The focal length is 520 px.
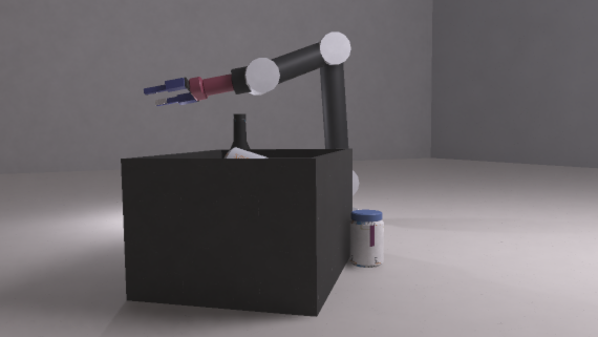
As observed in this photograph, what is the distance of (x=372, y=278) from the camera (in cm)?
90.4

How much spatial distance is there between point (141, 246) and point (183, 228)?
0.077 meters

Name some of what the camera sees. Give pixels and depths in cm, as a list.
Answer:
- jar (366,238): 96.8 cm

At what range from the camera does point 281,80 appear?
1354 mm

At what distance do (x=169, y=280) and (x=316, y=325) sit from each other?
236mm

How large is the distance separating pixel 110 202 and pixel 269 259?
139.6cm

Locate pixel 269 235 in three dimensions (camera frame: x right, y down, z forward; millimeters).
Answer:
(-43, 95, 723)

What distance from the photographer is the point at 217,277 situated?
0.745 metres

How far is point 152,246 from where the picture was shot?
2.511 ft

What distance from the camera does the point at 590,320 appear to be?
707mm

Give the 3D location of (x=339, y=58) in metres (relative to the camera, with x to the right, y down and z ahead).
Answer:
(0.107, -0.298, 1.410)

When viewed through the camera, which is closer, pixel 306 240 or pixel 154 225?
pixel 306 240

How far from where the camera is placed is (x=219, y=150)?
113.3 centimetres

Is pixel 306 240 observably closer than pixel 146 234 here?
Yes

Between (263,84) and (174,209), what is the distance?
620 millimetres

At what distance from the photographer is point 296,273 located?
718 millimetres

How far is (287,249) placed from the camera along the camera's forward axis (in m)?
0.718
